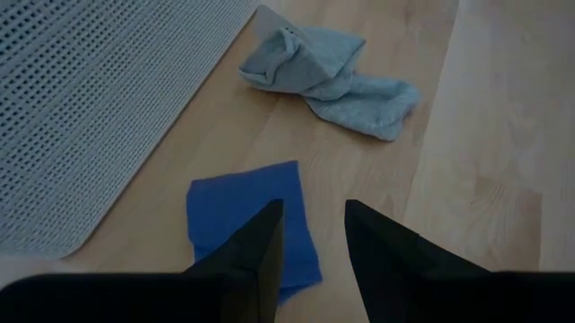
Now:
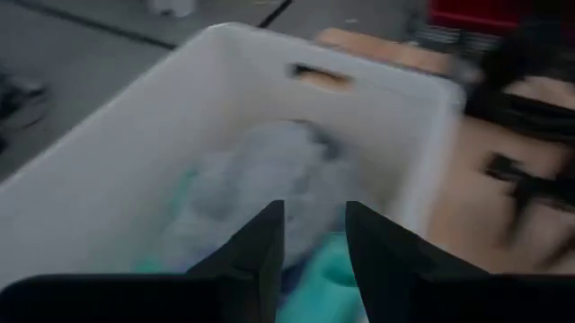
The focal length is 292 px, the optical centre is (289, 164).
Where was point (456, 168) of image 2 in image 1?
out of view
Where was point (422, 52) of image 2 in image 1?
out of view
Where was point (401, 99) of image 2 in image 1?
out of view
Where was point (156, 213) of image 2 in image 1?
out of view
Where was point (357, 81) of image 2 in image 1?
out of view
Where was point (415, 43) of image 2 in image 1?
out of view
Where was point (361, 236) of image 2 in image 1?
on the gripper
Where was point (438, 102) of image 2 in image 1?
out of view
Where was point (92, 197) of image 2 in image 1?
out of view
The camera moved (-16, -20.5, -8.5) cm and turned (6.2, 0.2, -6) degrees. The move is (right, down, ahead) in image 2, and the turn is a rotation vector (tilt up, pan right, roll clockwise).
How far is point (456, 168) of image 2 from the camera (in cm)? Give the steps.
Match in image 1: out of view, so can't triangulate
Depth ≈ 50.2 cm
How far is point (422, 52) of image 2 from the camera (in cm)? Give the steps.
Match in image 1: out of view, so can't triangulate
Depth ≈ 68.6 cm
